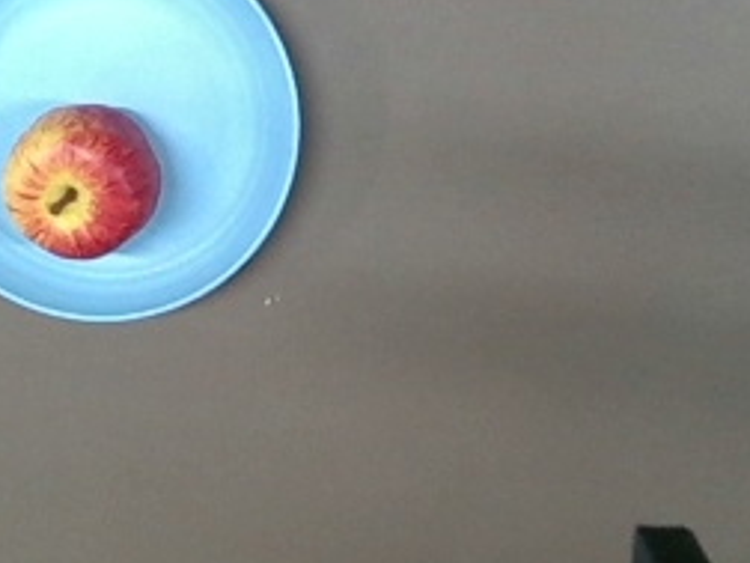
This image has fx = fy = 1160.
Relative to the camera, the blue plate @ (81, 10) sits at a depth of 58 cm.
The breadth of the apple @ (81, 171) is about 7 cm.
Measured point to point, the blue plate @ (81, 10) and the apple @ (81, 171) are 9 cm apart.
